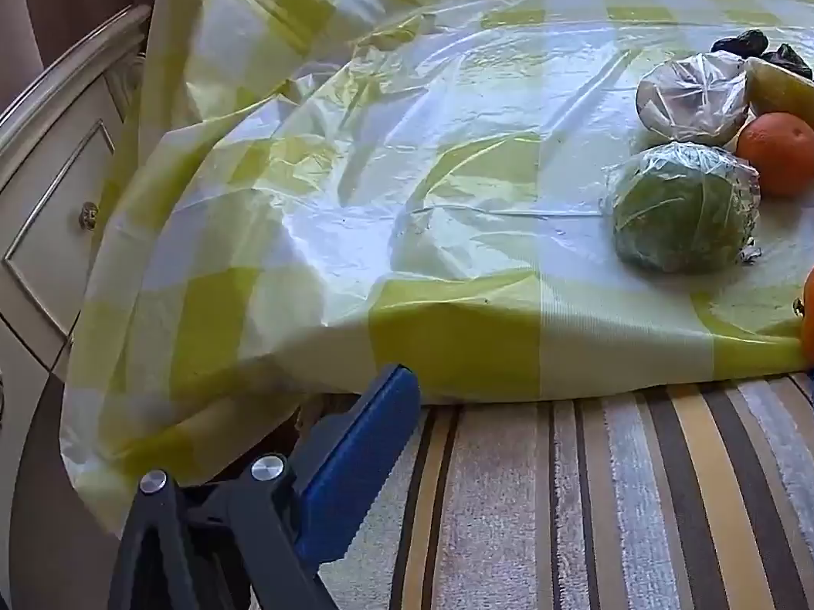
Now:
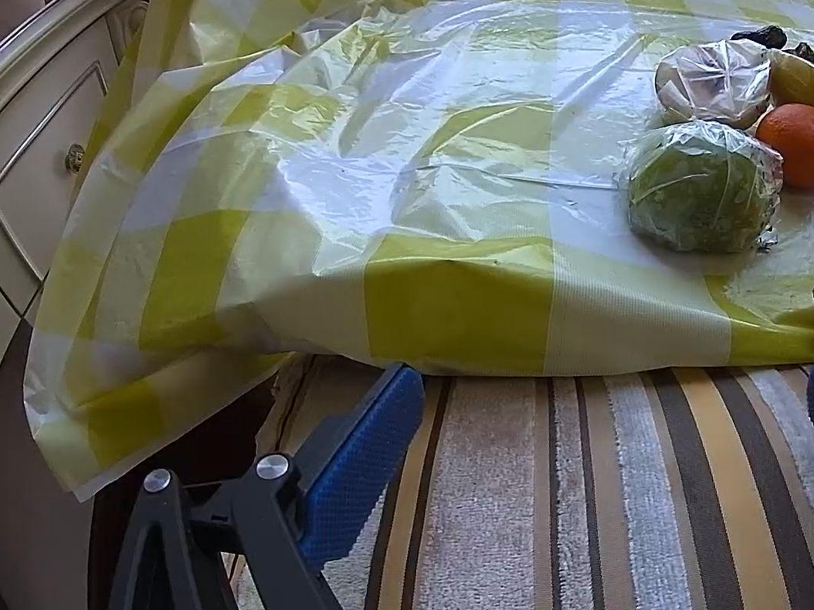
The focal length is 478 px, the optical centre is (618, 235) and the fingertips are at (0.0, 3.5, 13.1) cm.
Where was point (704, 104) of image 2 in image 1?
[684, 122]
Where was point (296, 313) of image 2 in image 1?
[311, 361]
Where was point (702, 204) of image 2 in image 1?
[680, 228]
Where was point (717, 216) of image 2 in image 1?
[696, 238]
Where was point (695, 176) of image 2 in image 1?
[671, 200]
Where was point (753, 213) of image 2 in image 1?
[732, 231]
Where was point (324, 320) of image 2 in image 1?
[336, 364]
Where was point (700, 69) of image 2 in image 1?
[678, 86]
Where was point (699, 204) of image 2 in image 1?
[677, 227]
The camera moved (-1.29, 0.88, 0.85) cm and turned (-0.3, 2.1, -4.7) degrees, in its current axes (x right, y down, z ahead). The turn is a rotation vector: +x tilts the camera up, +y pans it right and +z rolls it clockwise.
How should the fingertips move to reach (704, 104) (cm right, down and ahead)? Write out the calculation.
Same point in image 1: (684, 122)
Lens distortion: small
Without the rotation = (684, 122) rotated by (0.3, -2.1, 4.7) degrees = (675, 125)
Disparity in x = 675 - 704 = -29 px
Pixels from centre = 675 - 618 = 57 px
Depth = (focal length × move right - pixels from centre × move ahead) / disparity = (478 × (-1.29) - 57 × 0.85) / (-29) = (-616.62 - 48.45) / (-29) = -665.07 / (-29) = 22.9 cm
Right of the camera ≈ 4.3 cm
Down from the camera ≈ -6.5 cm
Offset = (right, down, depth) - fingertips = (4.3, -6.5, 22.9) - (0.0, 3.5, 13.1) = (4.3, -10.0, 9.8) cm
Between the fingers? no
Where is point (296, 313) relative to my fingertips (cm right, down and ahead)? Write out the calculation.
Same point in image 1: (311, 361)
Lens distortion: too large to triangulate
Depth ≈ 12.0 cm
Right of the camera ≈ -9.8 cm
Down from the camera ≈ 2.4 cm
Offset = (right, down, depth) - fingertips = (-9.8, 2.4, 12.0) - (0.0, 3.5, 13.1) = (-9.8, -1.1, -1.1) cm
Between the fingers? no
